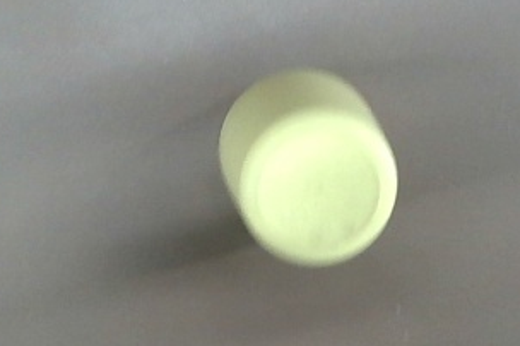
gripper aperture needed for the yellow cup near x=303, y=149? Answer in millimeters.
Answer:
Around 57 mm
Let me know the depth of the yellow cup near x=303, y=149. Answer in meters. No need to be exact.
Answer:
Around 0.22 m
